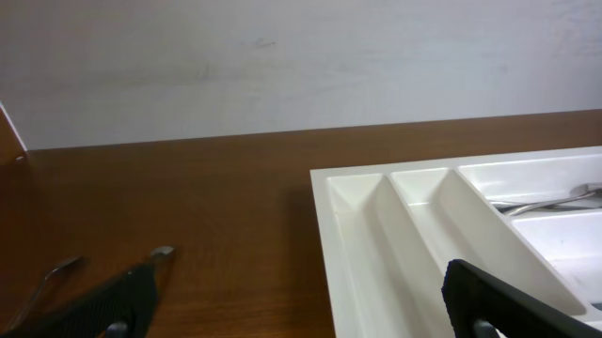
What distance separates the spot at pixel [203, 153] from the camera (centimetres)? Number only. 55.0
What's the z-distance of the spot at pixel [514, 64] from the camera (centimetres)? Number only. 57.0
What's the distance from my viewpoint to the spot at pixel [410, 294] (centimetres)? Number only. 27.9
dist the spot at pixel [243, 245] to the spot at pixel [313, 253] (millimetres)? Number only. 81
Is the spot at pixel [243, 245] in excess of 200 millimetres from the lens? Yes.
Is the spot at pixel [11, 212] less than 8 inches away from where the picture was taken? No.
